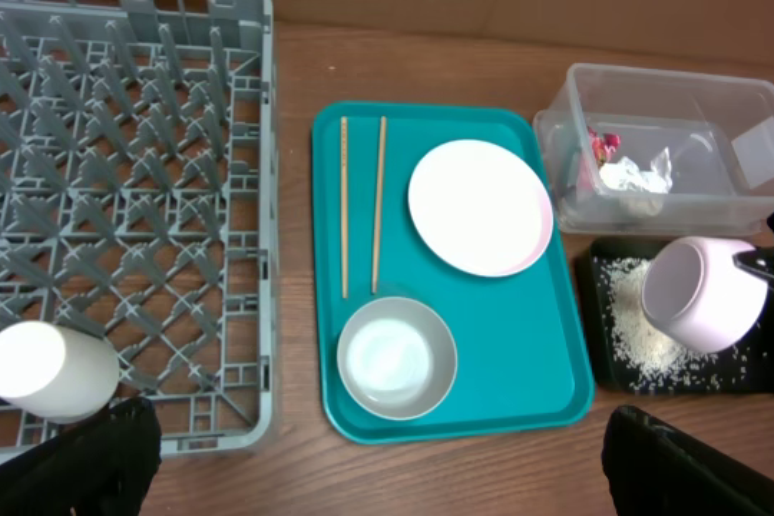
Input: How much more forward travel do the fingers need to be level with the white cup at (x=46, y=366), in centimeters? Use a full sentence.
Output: The forward offset of the white cup at (x=46, y=366) from the gripper's fingertips along the gripper's pointing direction is 19.5cm.
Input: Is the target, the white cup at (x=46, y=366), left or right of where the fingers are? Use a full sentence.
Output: From the hand's current position, the white cup at (x=46, y=366) is to the left.
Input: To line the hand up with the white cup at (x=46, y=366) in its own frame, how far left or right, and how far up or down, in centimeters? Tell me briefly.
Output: You'd move 24.5cm left and 14.5cm down.
